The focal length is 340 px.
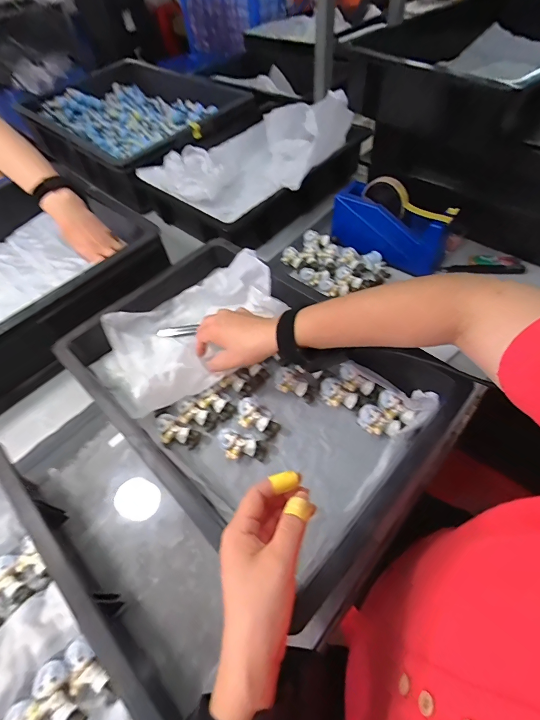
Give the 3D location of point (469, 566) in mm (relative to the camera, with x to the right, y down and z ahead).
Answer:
(137, 141, 232)

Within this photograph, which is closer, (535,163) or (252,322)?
(252,322)

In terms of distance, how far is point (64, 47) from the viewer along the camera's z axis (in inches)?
61.07

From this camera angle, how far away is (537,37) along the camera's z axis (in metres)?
0.510

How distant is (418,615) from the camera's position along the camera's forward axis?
0.859 feet

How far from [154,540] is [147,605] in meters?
0.063

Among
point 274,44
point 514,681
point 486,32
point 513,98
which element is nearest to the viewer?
point 514,681

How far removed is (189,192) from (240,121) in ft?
0.786

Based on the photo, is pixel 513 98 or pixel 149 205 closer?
pixel 513 98

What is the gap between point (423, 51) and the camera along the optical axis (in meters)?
0.737

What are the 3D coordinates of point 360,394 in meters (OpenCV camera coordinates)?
(0.124, 0.048, 0.467)

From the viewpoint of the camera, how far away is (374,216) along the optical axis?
22.39 inches

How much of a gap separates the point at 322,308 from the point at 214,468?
24.1 cm

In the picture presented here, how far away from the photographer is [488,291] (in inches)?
11.63

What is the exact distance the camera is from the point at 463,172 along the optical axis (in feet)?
1.696

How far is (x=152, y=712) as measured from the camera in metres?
0.251

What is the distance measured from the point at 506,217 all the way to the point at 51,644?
2.628ft

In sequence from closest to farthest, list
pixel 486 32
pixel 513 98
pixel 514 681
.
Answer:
1. pixel 514 681
2. pixel 513 98
3. pixel 486 32

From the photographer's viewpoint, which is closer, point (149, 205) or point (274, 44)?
point (149, 205)

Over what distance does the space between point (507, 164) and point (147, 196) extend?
64.2cm

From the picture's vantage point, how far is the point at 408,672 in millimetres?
238

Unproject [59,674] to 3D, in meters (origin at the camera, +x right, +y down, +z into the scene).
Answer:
(-0.196, 0.293, 0.316)

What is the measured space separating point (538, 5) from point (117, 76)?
1043 mm
